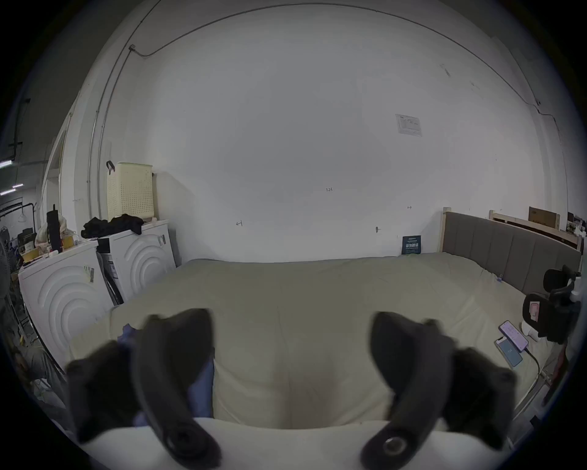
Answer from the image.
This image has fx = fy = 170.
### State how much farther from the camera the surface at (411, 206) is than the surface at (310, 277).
0.19 m

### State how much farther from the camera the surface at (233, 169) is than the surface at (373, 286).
0.39 m

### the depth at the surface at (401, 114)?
0.93 m

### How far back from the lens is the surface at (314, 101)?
0.98 m

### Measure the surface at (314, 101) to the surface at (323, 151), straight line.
0.39 m

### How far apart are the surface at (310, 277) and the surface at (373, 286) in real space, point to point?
0.32 m

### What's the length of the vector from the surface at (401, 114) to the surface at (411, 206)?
0.72 m

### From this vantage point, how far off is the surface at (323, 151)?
1.06 m

